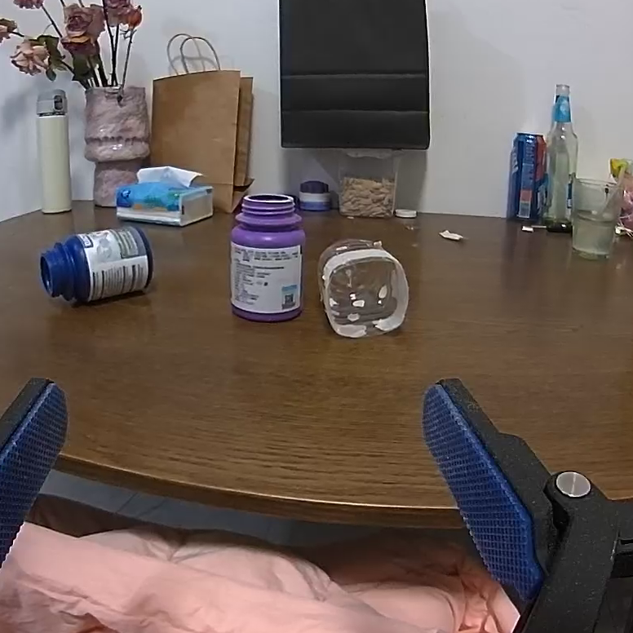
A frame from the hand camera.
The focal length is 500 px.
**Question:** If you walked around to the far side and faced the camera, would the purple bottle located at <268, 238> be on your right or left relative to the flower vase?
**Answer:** left

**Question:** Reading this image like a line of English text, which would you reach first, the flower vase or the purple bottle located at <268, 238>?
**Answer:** the flower vase

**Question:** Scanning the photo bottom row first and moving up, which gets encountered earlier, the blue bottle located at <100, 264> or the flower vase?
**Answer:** the blue bottle

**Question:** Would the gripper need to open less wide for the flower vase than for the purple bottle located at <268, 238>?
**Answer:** no

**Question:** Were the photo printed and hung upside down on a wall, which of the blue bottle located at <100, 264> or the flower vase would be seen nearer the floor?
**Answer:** the flower vase

